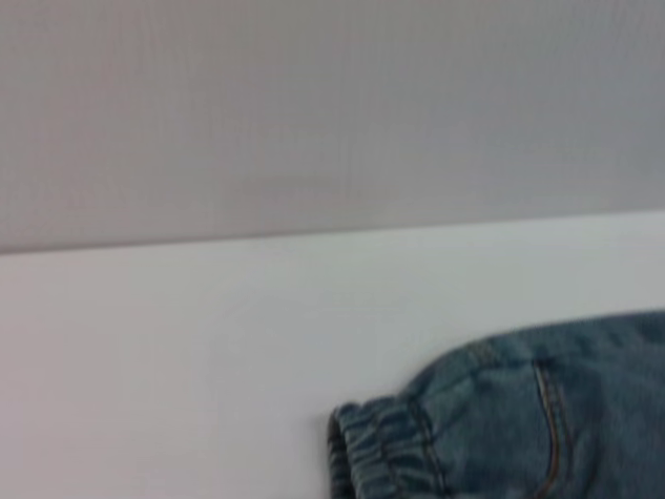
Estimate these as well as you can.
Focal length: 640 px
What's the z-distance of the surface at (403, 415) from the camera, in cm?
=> 32.8 centimeters, roughly.
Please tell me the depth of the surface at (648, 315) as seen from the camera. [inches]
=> The depth is 15.5 inches.
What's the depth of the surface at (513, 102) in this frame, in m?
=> Roughly 0.391 meters.
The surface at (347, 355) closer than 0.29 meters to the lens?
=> no
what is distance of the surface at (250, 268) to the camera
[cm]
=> 41.8 centimeters or so.
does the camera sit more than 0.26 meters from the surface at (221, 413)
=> yes
